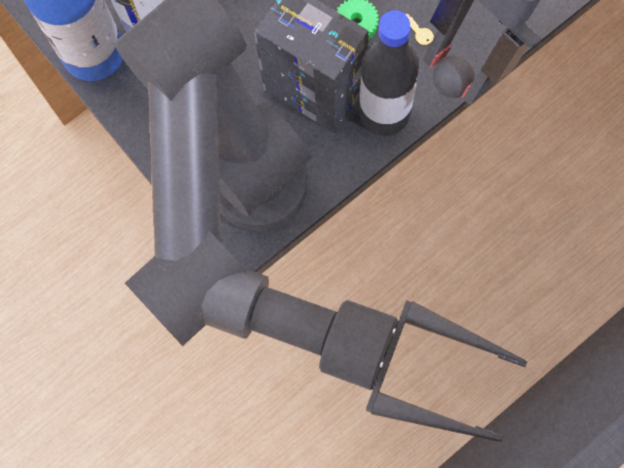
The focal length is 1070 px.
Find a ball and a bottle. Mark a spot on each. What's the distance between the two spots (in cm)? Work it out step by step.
Ball: at (452, 76), depth ≈ 105.5 cm
Bottle: at (388, 77), depth ≈ 109.3 cm
Offset in the image plane ≈ 6.1 cm
Depth offset = 109.3 - 105.5 = 3.8 cm
Straight-line distance = √(offset in the image plane² + depth offset²) = √(6.1² + 3.8²) = 7.2 cm
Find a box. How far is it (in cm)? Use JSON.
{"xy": [312, 58], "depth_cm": 109.7}
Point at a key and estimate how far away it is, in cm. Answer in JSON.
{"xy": [421, 33], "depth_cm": 127.0}
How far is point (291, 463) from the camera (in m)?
2.051
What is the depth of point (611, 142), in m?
2.197
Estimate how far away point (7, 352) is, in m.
2.118
